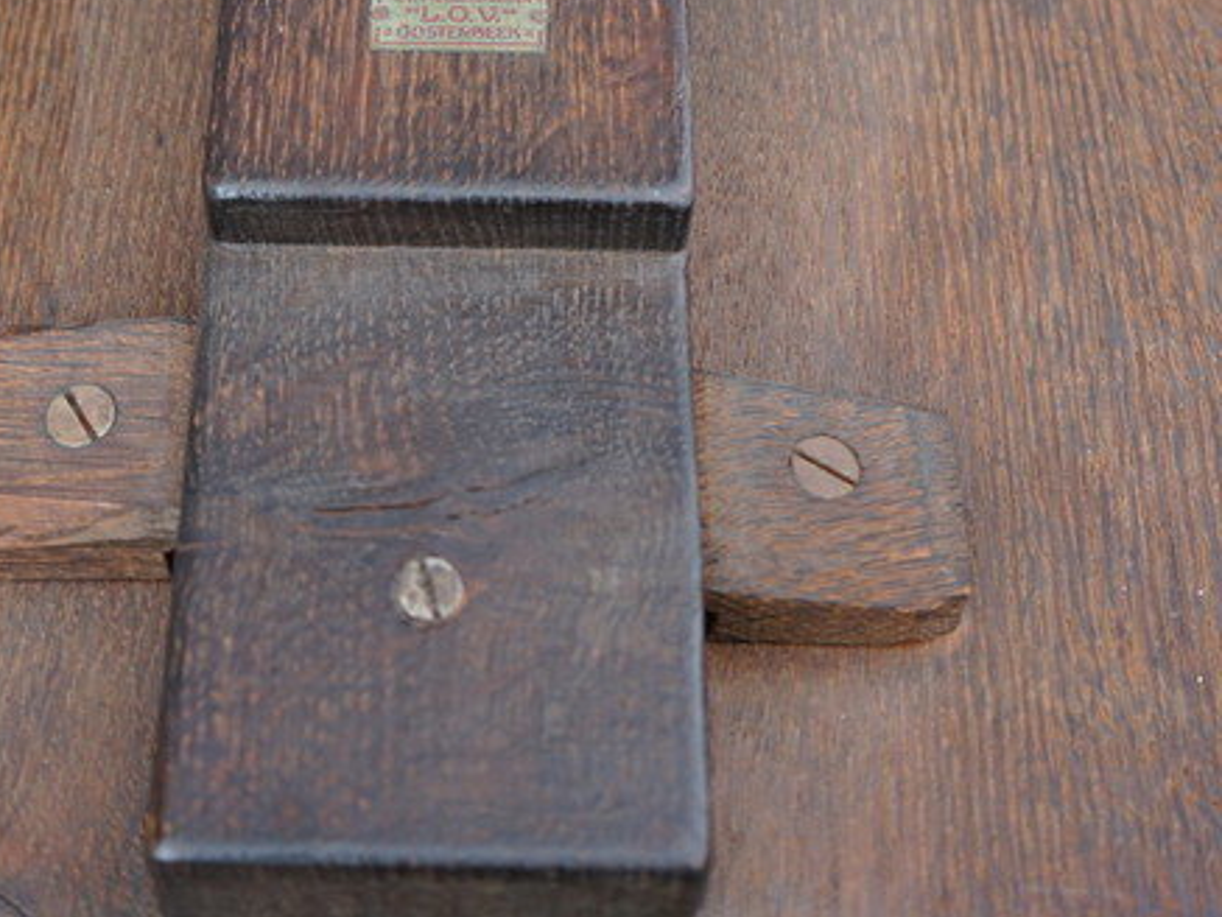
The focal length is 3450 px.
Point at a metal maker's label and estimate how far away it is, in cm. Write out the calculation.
Location: (459, 18)
Opposite edges: (370, 15), (546, 18)
Span in the image = √((546 - 370)² + (18 - 15)²) = 176 px
Physical span ≈ 2.8 cm
Depth = focal length · physical span / span in the image = 3450 · 2.8 / 176 = 54.9 cm
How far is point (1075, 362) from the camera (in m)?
0.56
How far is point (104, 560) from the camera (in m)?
0.53
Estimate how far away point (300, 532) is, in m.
0.51
